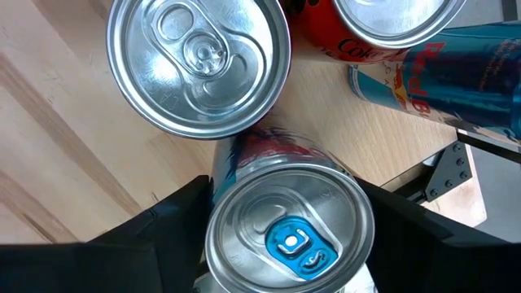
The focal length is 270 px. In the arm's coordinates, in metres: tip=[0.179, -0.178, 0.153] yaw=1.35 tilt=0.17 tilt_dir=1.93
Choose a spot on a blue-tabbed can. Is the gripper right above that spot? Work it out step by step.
Blue-tabbed can: at (286, 232)
Spot straight below the gripper: (285, 189)
Gap right in the picture ≈ -0.007 m
Gap up in the picture ≈ 0.002 m
Picture right, in the arm's axes = (cos(yaw), sin(yaw)) = (cos(1.35), sin(1.35)) = (0.219, 0.976)
Picture up, in the arm's axes = (-sin(yaw), cos(yaw)) = (-0.976, 0.219)
Move = gap right × picture right + gap up × picture up = -0.007 × (0.219, 0.976) + 0.002 × (-0.976, 0.219) = (-0.003, -0.006) m
Target = tip + move = (0.179, -0.178) + (-0.003, -0.006) = (0.176, -0.184) m
Length of the move = √((-0.003)² + (-0.006)²) = 0.007 m
Lined up (within 0.02 m)? 0.007 < 0.02, so yes
